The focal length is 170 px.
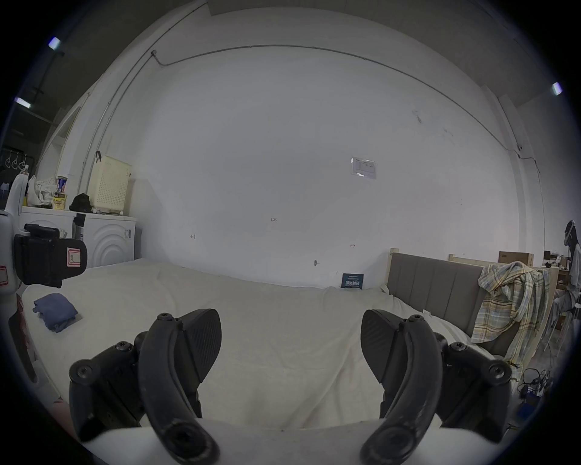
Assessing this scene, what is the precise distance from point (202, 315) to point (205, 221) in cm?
134.1

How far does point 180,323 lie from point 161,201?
65.78 inches

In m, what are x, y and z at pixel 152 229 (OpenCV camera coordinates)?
(-1.280, -0.027, 1.260)

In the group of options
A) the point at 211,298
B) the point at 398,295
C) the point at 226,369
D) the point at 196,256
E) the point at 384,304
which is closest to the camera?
the point at 226,369

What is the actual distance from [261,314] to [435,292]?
866 millimetres

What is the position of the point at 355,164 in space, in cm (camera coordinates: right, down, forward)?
(52.8, -56.0, 127.3)

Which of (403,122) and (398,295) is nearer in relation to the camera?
(398,295)

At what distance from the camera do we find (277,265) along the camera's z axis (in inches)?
49.28

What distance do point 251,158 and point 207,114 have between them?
727 millimetres

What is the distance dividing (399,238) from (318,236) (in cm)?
71.5

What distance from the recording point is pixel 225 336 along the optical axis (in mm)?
476

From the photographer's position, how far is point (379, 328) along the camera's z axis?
0.082 meters

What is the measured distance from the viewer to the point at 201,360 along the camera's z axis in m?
0.068

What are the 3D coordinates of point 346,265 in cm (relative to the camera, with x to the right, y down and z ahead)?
(43.0, 24.6, 125.7)

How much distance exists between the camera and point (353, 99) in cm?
128.4

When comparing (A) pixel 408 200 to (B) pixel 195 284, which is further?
(A) pixel 408 200

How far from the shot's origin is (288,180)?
1267 mm

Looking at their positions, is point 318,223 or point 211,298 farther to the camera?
point 318,223

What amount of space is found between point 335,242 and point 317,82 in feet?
5.197

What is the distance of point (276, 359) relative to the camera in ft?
1.333

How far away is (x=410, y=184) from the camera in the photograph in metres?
1.273

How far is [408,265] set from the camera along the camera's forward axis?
93.7 centimetres

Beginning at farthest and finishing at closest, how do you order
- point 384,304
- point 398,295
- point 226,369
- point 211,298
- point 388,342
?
point 398,295
point 384,304
point 211,298
point 226,369
point 388,342
